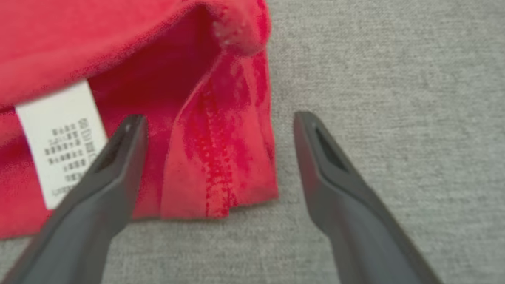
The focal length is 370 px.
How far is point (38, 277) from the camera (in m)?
0.063
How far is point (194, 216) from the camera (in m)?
0.109
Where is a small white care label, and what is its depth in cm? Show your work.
Position in the image: (59, 117)
Opposite edges: (32, 156), (104, 133)
Size in the image = √((104 - 32)² + (156 - 133)²) = 76 px
Physical size ≈ 2.3 cm
Distance = focal length × physical size / size in the image = 370 × 2.3 / 76 = 11.2 cm
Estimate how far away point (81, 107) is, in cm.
10.7
